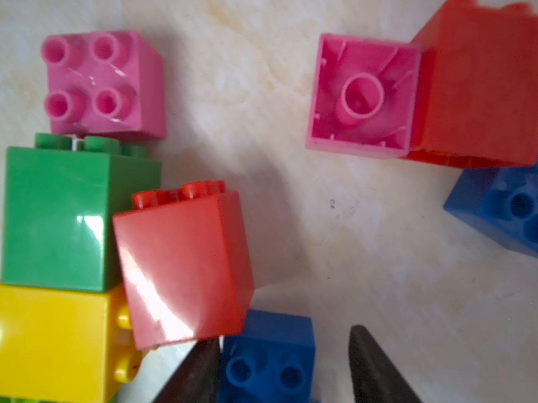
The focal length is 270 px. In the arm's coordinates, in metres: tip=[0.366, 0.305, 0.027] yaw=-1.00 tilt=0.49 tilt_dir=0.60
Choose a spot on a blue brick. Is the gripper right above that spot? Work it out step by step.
Blue brick: at (270, 372)
Where the gripper would land: (285, 344)
Gap right in the image: about -0.005 m
Gap up in the image: about -0.006 m
Image right, in the arm's axes = (cos(yaw), sin(yaw)) = (cos(-1.00), sin(-1.00)) = (0.540, -0.841)
Image up, in the arm's axes = (-sin(yaw), cos(yaw)) = (0.841, 0.540)
Move = gap right * image right + gap up * image up = -0.005 * (0.540, -0.841) + (-0.006) * (0.841, 0.540) = (-0.008, 0.001) m
Target = tip + move = (0.366, 0.305) + (-0.008, 0.001) = (0.358, 0.306) m
Distance to move = sqrt((-0.008)^2 + 0.001^2) = 0.008 m
Lined up (within 0.02 m)? 0.008 < 0.02, so yes
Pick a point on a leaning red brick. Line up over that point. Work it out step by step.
Leaning red brick: at (182, 268)
Where the gripper would land: (285, 344)
Gap right in the image: about -0.031 m
Gap up in the image: about 0.028 m
Image right, in the arm's axes = (cos(yaw), sin(yaw)) = (cos(-1.00), sin(-1.00)) = (0.540, -0.841)
Image up, in the arm's axes = (-sin(yaw), cos(yaw)) = (0.841, 0.540)
Move = gap right * image right + gap up * image up = -0.031 * (0.540, -0.841) + 0.028 * (0.841, 0.540) = (0.007, 0.041) m
Target = tip + move = (0.366, 0.305) + (0.007, 0.041) = (0.373, 0.346) m
Distance to move = sqrt(0.007^2 + 0.041^2) = 0.042 m
Lined up before the move (within 0.02 m)? 0.042 >= 0.02, so no
